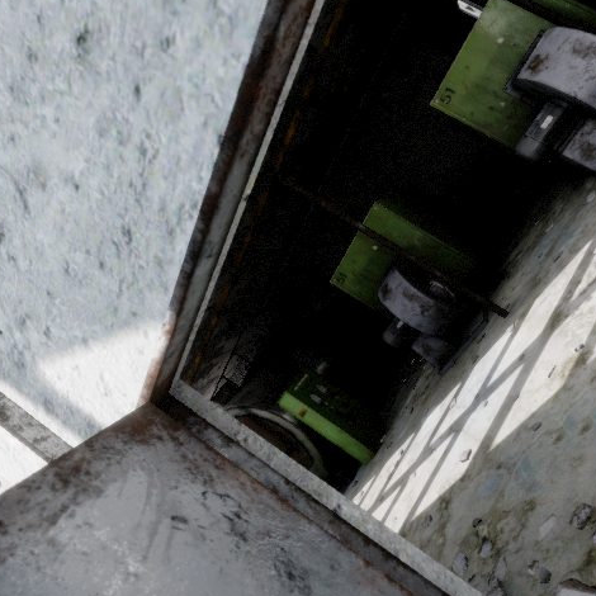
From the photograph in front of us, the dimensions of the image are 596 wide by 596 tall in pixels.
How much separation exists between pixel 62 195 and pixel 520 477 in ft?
12.6

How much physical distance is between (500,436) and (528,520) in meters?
1.30

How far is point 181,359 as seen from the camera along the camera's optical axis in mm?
1200

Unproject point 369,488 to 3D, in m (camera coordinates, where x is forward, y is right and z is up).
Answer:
(7.38, 1.35, -3.64)

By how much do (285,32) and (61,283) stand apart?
0.78 metres

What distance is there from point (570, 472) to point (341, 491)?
24.9 feet

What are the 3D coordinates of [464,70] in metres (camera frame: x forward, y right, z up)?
(7.50, 2.86, 3.86)

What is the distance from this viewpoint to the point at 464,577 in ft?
10.2

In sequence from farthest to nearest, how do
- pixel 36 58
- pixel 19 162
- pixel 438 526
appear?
1. pixel 438 526
2. pixel 19 162
3. pixel 36 58

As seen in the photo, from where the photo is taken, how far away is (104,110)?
0.84 meters

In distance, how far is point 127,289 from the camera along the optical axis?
96 cm

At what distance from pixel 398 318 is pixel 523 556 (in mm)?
5145

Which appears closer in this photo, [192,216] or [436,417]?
[192,216]

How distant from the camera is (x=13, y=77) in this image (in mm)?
896

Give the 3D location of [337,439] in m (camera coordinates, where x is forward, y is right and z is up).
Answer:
(8.95, 0.90, -3.25)

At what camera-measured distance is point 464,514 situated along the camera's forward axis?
3751mm

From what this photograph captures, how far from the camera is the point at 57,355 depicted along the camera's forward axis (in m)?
1.14

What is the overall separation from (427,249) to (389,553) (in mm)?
8064

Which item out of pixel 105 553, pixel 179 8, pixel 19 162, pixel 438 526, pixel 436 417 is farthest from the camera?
pixel 436 417

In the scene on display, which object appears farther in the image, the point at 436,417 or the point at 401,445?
the point at 401,445

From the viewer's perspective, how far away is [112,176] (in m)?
0.88

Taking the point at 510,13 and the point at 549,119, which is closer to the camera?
the point at 549,119

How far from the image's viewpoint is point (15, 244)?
3.47ft
